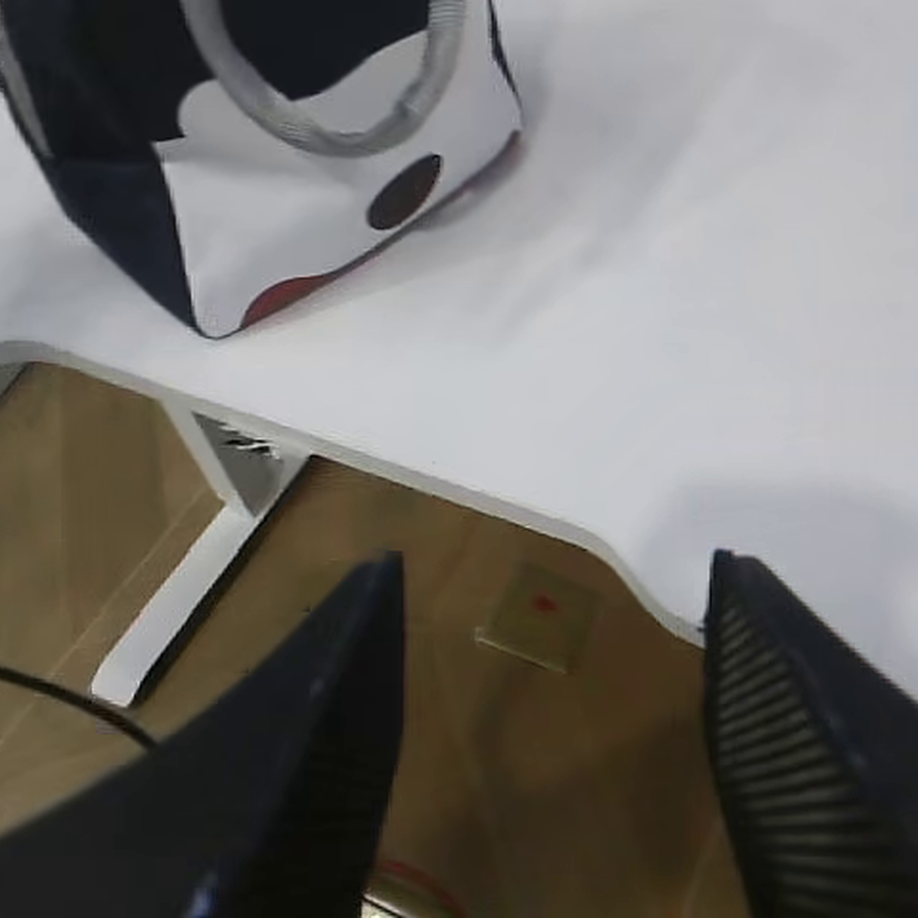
Q1. Tell me whether the grey webbing handle is above or below the gripper axis in the wrist view, and how far.
A1. 0.035 metres up.

Q2. Would the grey webbing handle remain out ahead of the end effector after it moves 0.5 metres forward?
A2. No.

Q3. In order to align with the grey webbing handle, should the arm translate left or right?
A3. Left.

